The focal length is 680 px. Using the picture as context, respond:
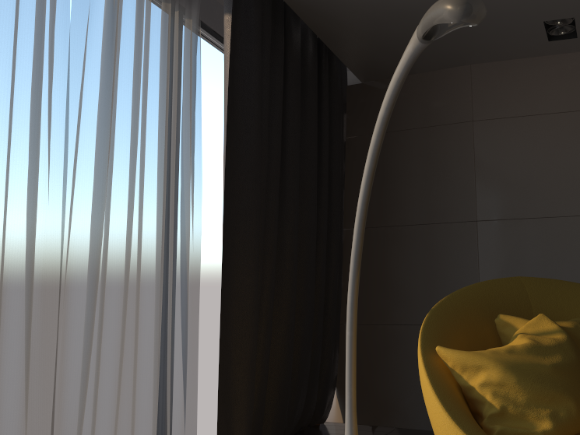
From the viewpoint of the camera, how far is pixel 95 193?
2.93 meters

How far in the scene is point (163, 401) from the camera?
11.3ft

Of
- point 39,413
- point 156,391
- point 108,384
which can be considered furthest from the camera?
point 156,391

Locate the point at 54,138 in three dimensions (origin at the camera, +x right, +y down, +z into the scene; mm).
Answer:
(-891, -305, 2770)

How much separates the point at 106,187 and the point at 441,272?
251 cm

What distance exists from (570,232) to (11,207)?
3.24 metres

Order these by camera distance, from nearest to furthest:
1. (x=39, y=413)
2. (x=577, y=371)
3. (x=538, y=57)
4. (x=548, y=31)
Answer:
1. (x=577, y=371)
2. (x=39, y=413)
3. (x=548, y=31)
4. (x=538, y=57)

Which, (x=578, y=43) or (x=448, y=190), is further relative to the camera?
(x=448, y=190)

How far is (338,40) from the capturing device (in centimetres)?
424

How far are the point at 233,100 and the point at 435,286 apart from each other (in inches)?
80.2

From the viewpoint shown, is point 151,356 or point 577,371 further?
point 151,356

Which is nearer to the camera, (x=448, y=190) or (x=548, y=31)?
(x=548, y=31)

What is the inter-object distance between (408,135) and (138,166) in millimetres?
2240

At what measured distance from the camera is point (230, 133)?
11.3 ft

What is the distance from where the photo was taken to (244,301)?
134 inches

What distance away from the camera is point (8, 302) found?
2.55 metres

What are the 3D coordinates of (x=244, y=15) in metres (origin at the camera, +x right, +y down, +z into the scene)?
(-0.23, -1.05, 3.58)

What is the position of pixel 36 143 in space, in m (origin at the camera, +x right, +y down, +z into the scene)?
(-0.89, -0.27, 2.60)

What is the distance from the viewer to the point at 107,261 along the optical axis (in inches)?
122

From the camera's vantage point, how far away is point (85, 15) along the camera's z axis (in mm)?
2933

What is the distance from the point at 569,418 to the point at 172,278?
2037mm

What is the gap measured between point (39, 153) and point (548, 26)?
3020 millimetres

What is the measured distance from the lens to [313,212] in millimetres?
4364
